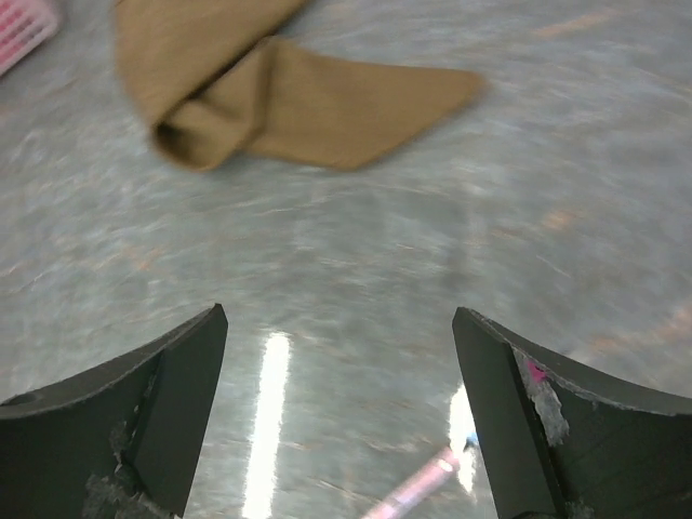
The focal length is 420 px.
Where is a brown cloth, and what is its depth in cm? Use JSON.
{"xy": [220, 87], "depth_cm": 35.9}
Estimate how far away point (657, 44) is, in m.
0.344
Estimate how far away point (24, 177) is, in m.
0.435
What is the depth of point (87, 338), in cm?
38.6
